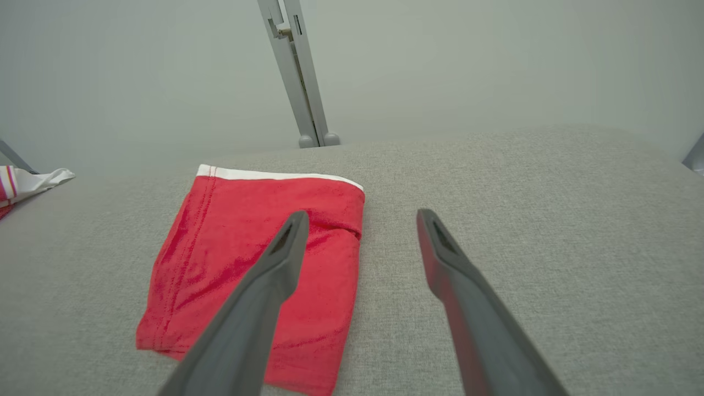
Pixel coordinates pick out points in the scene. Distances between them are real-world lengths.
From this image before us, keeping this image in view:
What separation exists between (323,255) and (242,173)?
116mm

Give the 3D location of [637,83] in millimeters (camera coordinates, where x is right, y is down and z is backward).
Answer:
(621, -249, -557)

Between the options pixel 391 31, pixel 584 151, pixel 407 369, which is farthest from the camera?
pixel 391 31

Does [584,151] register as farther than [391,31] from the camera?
No

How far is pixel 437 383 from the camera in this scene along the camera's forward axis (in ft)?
0.549

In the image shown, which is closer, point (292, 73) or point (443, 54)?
point (443, 54)

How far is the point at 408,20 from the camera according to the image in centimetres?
52.3

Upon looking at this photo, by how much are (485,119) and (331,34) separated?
400 millimetres

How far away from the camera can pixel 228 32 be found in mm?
558

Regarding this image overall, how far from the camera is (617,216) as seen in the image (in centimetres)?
24.1

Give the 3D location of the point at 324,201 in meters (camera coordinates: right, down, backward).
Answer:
(-0.023, 0.003, -0.238)

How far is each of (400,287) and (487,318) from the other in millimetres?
157

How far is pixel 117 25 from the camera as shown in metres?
0.560

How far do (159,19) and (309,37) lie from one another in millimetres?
317

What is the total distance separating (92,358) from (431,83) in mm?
671

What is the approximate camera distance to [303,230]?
0.337ft

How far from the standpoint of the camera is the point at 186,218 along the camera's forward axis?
234 mm

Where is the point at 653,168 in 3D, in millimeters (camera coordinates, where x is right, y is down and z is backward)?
(340, -34, -290)

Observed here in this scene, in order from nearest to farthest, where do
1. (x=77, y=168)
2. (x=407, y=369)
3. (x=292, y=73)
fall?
(x=407, y=369) → (x=292, y=73) → (x=77, y=168)

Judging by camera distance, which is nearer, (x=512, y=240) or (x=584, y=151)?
(x=512, y=240)

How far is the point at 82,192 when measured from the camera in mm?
412

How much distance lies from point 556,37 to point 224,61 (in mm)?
694

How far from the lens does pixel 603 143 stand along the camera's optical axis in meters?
0.331
